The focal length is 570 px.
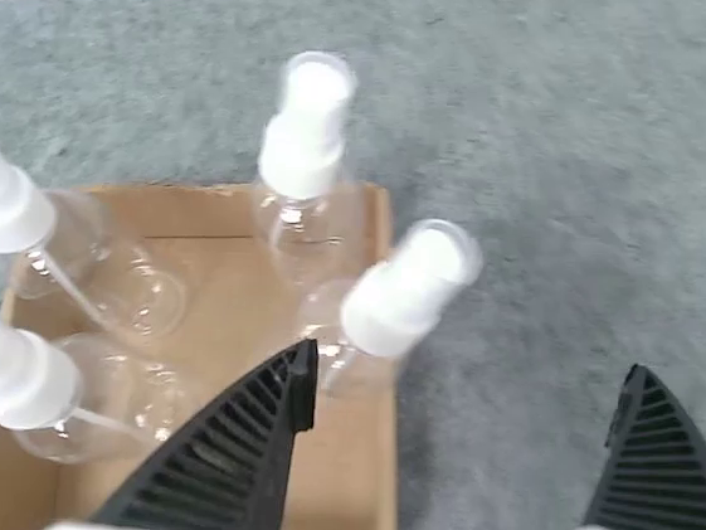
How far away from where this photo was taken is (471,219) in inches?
12.15

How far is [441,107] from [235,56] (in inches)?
5.22

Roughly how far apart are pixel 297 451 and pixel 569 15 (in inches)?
12.04

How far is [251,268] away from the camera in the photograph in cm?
29.3

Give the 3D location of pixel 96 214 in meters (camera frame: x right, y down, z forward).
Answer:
(-0.105, -0.021, 0.238)

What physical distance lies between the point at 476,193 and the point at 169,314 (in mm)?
175

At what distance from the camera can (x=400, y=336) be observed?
0.518 ft

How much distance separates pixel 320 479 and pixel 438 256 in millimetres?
156

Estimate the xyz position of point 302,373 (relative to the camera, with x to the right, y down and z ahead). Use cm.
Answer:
(-1.1, 2.3, 12.0)

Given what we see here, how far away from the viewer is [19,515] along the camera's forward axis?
0.749 ft

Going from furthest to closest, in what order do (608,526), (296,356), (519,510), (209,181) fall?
1. (209,181)
2. (519,510)
3. (296,356)
4. (608,526)

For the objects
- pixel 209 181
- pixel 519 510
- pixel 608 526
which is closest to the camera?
pixel 608 526

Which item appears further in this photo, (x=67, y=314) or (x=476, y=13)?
(x=476, y=13)

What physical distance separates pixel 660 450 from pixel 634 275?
0.212 meters

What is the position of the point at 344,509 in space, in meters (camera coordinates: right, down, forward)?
(-0.004, 0.107, 0.249)

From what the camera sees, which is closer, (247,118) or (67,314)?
(67,314)

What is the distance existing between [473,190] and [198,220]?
149 mm

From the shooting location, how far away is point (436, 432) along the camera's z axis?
0.260m

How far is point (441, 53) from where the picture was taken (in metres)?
0.352

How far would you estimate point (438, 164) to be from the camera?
0.321 meters

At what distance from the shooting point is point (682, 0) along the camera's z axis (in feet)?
1.142

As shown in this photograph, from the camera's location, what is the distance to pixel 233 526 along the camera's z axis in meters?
0.084

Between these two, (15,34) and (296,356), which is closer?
(296,356)
